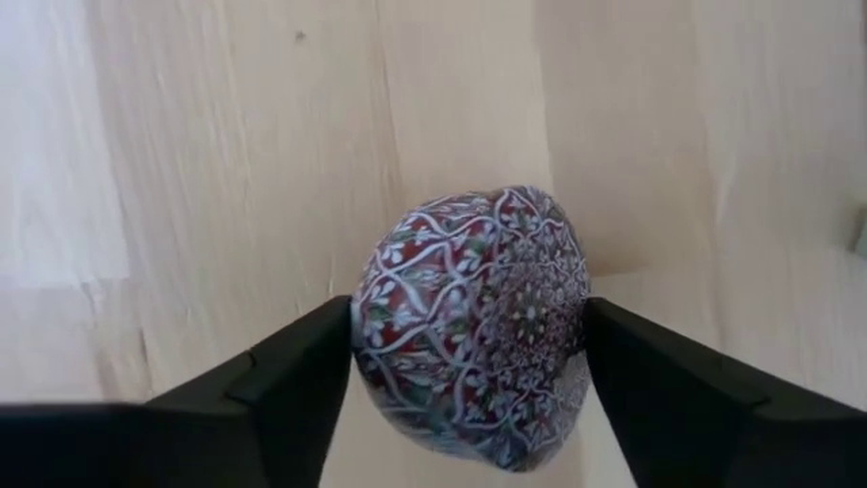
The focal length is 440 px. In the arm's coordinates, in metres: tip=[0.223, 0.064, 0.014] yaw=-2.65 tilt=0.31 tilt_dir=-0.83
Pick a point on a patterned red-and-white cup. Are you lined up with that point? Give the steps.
Patterned red-and-white cup: at (474, 326)
Where the gripper would land: (473, 316)
Gap right in the image ≈ 0.000 m
Gap up in the image ≈ 0.004 m
Image right, in the arm's axes = (cos(yaw), sin(yaw)) = (cos(-2.65), sin(-2.65)) = (-0.882, -0.472)
Image up, in the arm's axes = (-sin(yaw), cos(yaw)) = (0.472, -0.882)
Move = gap right · image right + gap up · image up = 0.000 · (-0.882, -0.472) + 0.004 · (0.472, -0.882) = (0.002, -0.004) m
New position = tip + move = (0.223, 0.064) + (0.002, -0.004) = (0.225, 0.060) m
Length of the move = √(0.002² + (-0.004)²) = 0.004 m
Lined up (within 0.02 m)? 0.004 < 0.02, so yes
